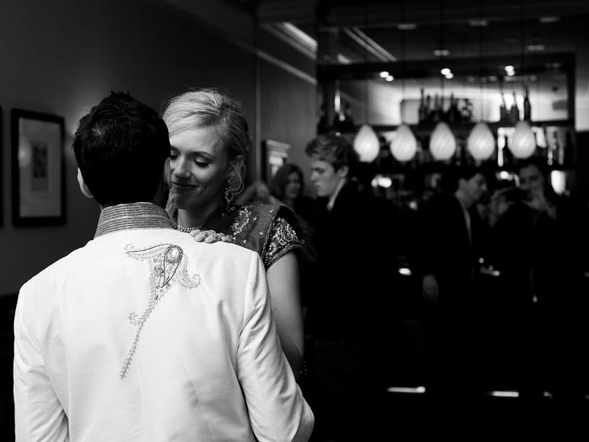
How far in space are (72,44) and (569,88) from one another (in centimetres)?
544

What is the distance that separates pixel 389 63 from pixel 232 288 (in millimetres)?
7735

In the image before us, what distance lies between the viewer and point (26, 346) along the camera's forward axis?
1216 millimetres

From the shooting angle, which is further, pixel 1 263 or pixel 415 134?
pixel 415 134

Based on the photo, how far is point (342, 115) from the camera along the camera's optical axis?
885 cm

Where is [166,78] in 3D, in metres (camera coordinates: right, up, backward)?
(-1.08, 1.20, -6.49)

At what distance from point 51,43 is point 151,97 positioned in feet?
4.59

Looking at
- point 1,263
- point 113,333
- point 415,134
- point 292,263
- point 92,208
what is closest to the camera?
point 113,333

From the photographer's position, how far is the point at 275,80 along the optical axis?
9.05 metres

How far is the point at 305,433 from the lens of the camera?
130 centimetres

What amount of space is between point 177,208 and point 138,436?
718mm

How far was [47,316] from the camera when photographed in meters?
1.20

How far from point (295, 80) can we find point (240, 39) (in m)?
1.58

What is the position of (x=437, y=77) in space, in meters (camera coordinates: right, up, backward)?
(1.62, 1.63, -8.77)

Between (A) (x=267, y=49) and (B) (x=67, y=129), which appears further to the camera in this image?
(A) (x=267, y=49)

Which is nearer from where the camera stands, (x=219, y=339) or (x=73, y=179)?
(x=219, y=339)

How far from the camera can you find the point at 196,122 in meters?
1.70

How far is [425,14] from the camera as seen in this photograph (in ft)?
27.3

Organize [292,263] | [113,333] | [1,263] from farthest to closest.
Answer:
1. [1,263]
2. [292,263]
3. [113,333]

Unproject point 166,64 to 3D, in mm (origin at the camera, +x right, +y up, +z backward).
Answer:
(-1081, 1322, -6471)

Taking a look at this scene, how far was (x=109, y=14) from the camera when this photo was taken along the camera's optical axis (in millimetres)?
5630

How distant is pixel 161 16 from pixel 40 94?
186cm

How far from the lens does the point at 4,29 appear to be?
14.6 ft
